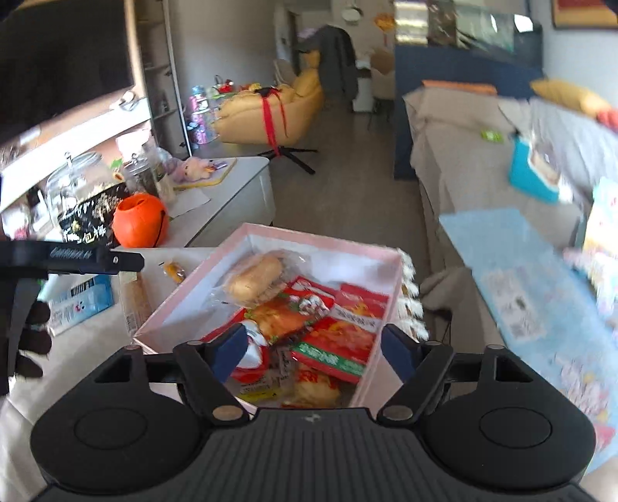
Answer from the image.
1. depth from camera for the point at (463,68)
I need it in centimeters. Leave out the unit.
119.6
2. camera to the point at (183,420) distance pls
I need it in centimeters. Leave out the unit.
5.0
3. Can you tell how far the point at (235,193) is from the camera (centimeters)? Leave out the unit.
86.2
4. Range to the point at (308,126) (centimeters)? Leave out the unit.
177.6
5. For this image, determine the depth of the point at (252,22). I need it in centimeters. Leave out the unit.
325.9
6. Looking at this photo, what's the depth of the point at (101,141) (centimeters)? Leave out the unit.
157.1
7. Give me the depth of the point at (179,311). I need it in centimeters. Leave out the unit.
26.1
